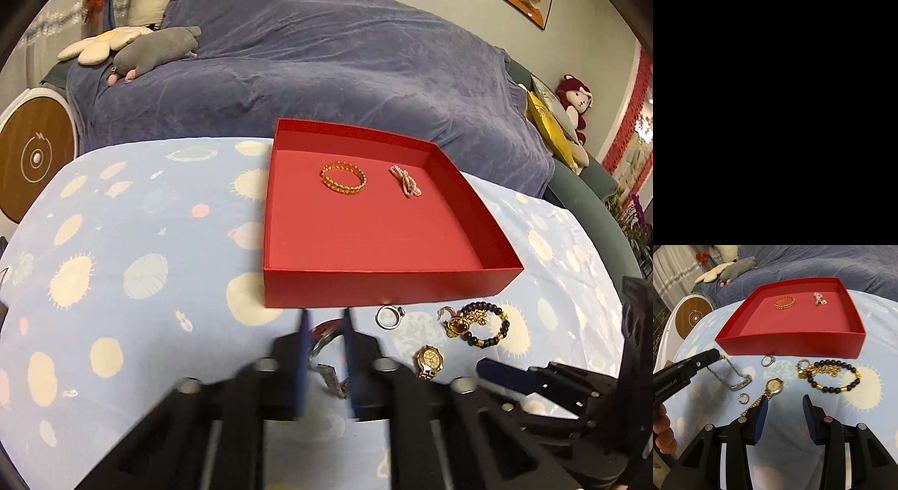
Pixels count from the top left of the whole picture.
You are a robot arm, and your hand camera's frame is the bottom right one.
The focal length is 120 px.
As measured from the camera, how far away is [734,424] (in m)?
0.071

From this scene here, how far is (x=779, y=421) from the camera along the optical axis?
0.435 feet

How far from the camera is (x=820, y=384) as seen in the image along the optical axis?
14.1 centimetres

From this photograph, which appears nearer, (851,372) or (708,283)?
(851,372)

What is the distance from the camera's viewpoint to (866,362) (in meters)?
0.130

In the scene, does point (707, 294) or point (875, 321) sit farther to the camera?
point (707, 294)

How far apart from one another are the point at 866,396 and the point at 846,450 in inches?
2.80

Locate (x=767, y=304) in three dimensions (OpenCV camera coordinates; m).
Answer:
(-0.027, -0.179, 0.300)

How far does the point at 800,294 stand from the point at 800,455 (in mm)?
361

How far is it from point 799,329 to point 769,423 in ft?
0.545

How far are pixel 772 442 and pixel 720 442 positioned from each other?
0.075 metres

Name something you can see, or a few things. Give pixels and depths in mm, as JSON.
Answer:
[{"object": "silver watch", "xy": [741, 384], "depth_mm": 179}]

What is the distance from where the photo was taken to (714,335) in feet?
1.018

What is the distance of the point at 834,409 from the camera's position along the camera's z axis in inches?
4.63

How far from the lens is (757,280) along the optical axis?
70.0 cm

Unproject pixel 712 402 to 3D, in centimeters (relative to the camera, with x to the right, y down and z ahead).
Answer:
(-11.4, 6.2, 18.2)

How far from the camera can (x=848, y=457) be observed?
8.0 cm

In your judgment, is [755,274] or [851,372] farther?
[755,274]
